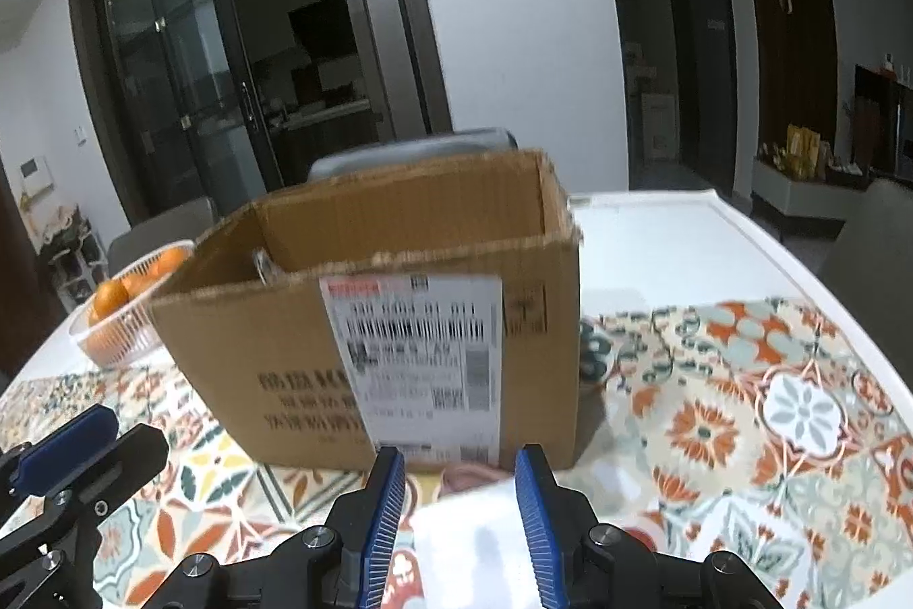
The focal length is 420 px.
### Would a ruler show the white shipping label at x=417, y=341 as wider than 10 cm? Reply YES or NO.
NO

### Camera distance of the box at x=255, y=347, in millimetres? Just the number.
188

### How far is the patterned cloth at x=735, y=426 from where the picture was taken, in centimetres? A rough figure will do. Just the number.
23

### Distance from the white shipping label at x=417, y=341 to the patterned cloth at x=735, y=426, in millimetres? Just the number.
217

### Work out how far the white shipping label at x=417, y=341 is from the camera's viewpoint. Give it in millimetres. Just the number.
175

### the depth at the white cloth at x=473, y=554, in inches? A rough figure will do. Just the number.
7

